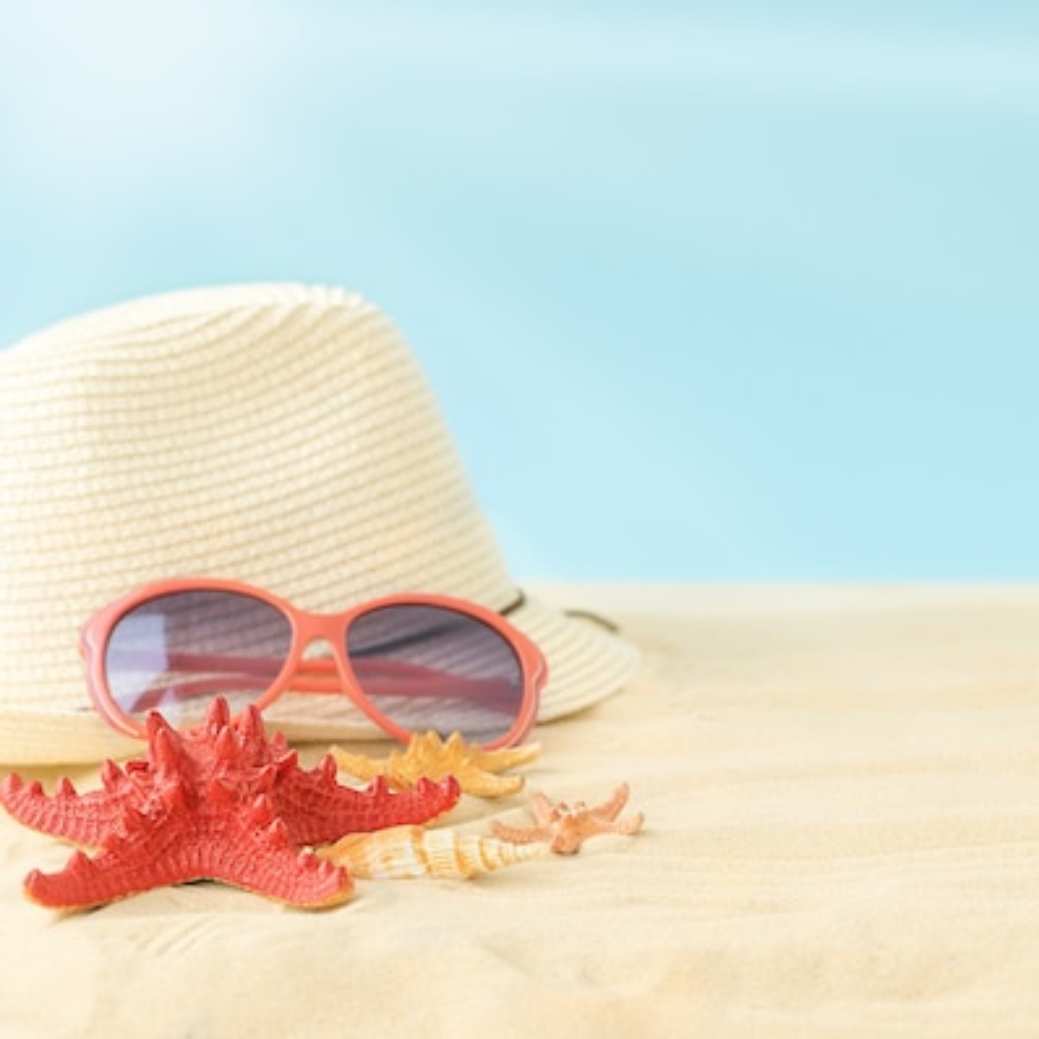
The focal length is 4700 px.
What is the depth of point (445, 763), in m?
1.394
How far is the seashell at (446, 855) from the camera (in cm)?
130.2
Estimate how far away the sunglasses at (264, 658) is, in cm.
145.0
